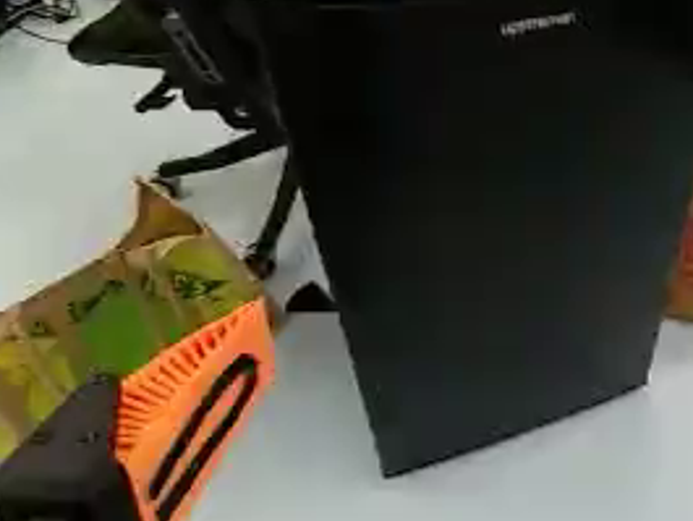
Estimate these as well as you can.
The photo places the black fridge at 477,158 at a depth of 59.6 cm.
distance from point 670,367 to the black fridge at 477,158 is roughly 69.2 cm
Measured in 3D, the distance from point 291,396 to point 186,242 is 32.6 cm.
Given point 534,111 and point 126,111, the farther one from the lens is point 126,111.
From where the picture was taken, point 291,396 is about 117.8 cm away.
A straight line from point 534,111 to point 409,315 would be 29.8 cm long.
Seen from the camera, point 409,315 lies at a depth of 75.6 cm.
